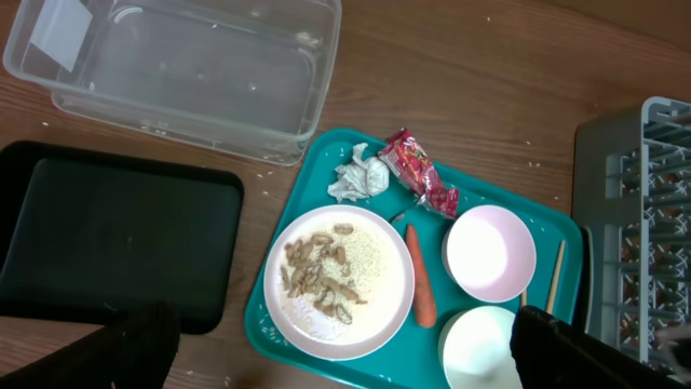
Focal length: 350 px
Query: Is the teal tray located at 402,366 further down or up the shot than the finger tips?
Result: The teal tray located at 402,366 is further down in the shot.
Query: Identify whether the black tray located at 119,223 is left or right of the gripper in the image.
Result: Left for the black tray located at 119,223.
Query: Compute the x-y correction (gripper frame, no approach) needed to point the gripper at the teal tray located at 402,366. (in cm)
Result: To center the teal tray located at 402,366 on the tool axis, the gripper moves 7 cm to the right and 32 cm down.
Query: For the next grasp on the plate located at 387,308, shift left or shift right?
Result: right
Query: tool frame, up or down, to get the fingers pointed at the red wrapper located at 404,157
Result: In the tool frame, pointing straight at the red wrapper located at 404,157 requires the gripper to move down.
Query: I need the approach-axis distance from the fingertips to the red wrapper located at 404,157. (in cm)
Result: 36 cm in the pointing direction.
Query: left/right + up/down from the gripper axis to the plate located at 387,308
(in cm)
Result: In the gripper frame, pointing the fingers straight at the plate located at 387,308 calls for a shift of 5 cm to the right and 25 cm down.
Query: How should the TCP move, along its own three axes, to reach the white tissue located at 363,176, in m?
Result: The fingertips will meet the white tissue located at 363,176 after a gripper-frame move of 0.02 m to the right, 0.10 m down and 0.34 m forward.
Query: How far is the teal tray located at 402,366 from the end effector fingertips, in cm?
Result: roughly 40 cm
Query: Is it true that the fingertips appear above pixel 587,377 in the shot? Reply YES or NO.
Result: YES.
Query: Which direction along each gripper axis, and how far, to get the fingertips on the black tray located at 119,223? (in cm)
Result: The fingertips will meet the black tray located at 119,223 after a gripper-frame move of 28 cm to the left, 14 cm down and 29 cm forward.
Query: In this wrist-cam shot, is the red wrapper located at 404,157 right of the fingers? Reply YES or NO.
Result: YES
